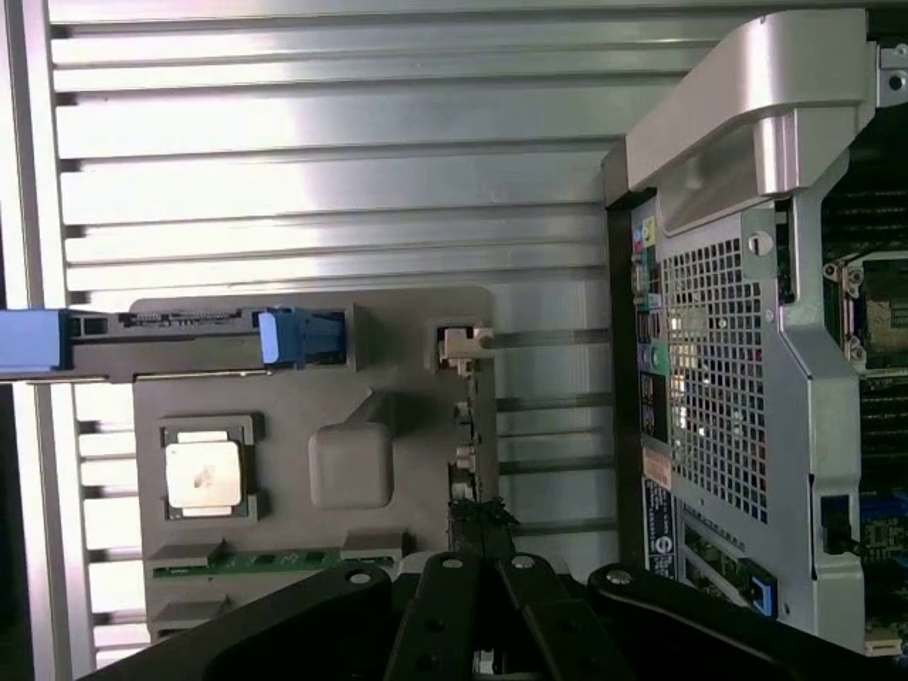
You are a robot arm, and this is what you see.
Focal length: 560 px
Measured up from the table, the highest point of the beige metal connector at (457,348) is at 129mm.
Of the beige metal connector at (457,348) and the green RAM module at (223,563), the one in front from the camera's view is the beige metal connector.
